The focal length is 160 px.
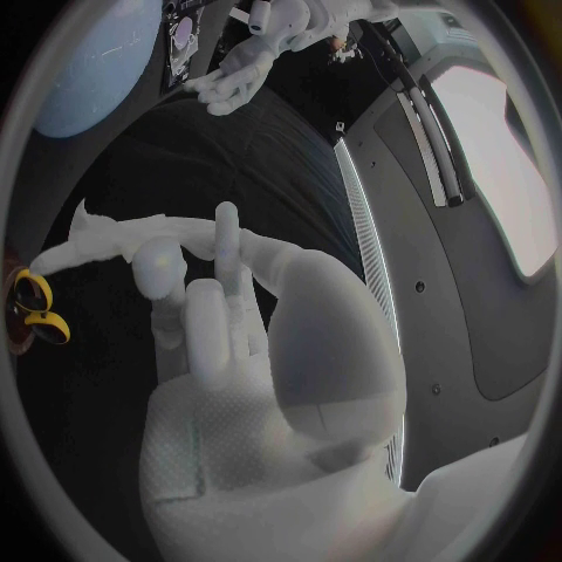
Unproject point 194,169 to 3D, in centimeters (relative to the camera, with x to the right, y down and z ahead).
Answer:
(-40.6, -44.6, 64.7)

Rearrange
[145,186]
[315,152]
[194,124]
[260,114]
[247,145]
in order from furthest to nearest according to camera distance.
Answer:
[315,152], [260,114], [247,145], [194,124], [145,186]

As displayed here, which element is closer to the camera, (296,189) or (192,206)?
(192,206)

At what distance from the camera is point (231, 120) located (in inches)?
36.75

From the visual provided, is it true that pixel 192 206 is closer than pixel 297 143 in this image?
Yes

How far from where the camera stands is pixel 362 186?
1.694 meters

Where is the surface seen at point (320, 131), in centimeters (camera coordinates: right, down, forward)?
(77.1, -210.9, 224.0)

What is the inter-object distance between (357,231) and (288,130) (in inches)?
47.14

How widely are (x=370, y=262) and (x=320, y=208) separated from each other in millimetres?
664

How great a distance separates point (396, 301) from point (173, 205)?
5.166ft

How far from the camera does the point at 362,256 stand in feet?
4.855

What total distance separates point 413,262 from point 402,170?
882 millimetres

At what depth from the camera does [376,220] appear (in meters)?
1.432

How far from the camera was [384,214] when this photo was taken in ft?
4.445

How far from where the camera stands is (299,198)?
43.94 inches

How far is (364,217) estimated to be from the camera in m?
1.559

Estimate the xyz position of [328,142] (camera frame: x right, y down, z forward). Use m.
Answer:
(0.948, -2.029, 2.360)

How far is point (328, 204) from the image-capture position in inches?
55.68

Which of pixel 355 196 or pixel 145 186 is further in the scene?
pixel 355 196

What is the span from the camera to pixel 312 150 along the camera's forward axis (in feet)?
5.437

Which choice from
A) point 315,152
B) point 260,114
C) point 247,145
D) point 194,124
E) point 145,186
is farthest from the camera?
point 315,152

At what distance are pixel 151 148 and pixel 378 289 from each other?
1.801 meters

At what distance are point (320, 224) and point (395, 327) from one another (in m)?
0.908
